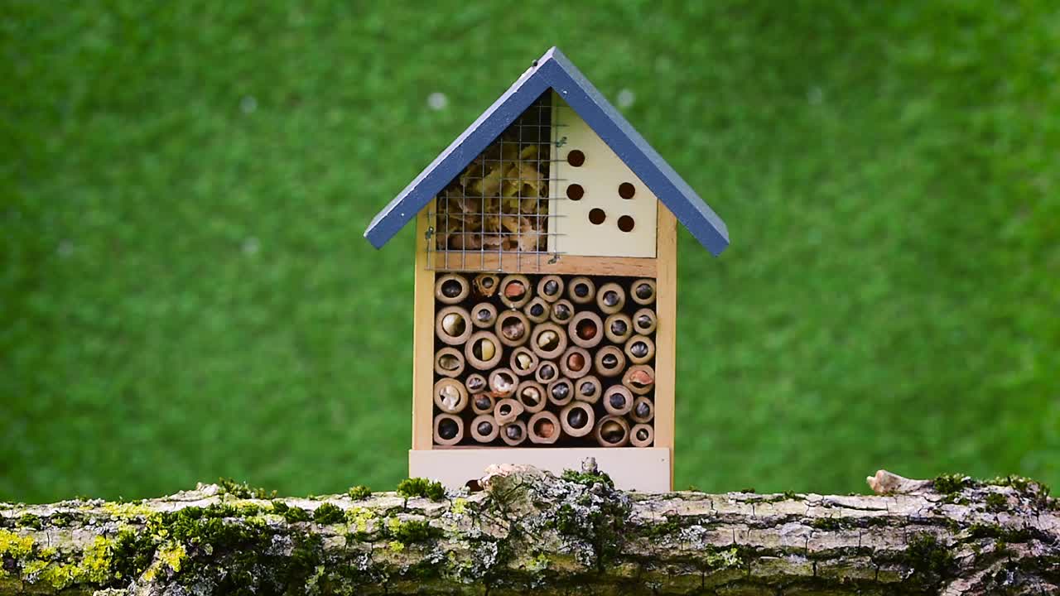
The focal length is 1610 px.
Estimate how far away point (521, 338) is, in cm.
89.0
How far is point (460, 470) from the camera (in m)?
0.881
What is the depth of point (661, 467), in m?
0.888
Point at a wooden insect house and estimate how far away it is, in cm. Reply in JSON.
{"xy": [546, 286], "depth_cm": 88.9}
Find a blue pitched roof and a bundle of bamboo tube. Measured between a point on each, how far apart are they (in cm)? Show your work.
Blue pitched roof: at (594, 117), depth ≈ 85.5 cm
Bundle of bamboo tube: at (544, 361), depth ≈ 89.2 cm
Gap in the image plane ≈ 13.3 cm
Depth gap = 89.2 - 85.5 = 3.7 cm
Straight-line distance = sqrt(gap in the image plane^2 + depth gap^2) = sqrt(13.3^2 + 3.7^2) = 13.8 cm
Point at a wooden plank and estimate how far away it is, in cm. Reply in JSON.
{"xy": [666, 333], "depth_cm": 89.3}
